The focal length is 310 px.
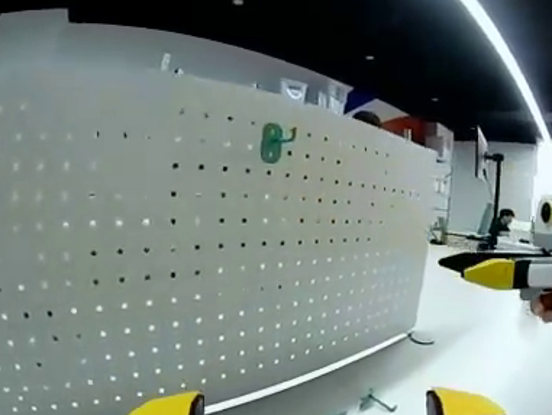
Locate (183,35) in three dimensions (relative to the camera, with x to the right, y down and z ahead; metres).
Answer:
(-0.946, -1.707, 2.589)

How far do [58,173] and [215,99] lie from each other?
164 mm

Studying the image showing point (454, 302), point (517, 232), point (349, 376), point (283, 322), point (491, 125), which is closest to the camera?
point (283, 322)

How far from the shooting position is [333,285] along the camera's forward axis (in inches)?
15.94

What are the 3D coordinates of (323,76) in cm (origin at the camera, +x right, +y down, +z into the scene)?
(55.4, -167.6, 360.6)

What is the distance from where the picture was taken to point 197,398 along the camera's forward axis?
0.095 m

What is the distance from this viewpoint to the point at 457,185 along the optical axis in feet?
15.462

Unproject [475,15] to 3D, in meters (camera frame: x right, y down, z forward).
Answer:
(1.446, -1.584, 1.657)

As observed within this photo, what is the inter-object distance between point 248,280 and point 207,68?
292.8cm

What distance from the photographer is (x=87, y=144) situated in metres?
0.229

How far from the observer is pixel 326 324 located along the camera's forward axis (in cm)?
40.5

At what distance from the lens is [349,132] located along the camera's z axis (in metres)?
0.398

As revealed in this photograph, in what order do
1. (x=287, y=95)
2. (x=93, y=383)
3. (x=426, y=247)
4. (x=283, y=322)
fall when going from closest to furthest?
(x=93, y=383), (x=283, y=322), (x=426, y=247), (x=287, y=95)

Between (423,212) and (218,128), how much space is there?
1.347 ft

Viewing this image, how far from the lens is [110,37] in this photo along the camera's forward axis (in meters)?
2.197

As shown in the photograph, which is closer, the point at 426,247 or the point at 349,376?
the point at 349,376

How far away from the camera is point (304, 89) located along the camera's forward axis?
2753 millimetres

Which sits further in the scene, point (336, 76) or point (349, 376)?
point (336, 76)

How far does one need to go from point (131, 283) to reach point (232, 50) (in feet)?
10.389

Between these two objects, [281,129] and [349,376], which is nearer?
[281,129]

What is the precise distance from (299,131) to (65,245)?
0.274 meters

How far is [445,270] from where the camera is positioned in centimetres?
112.8
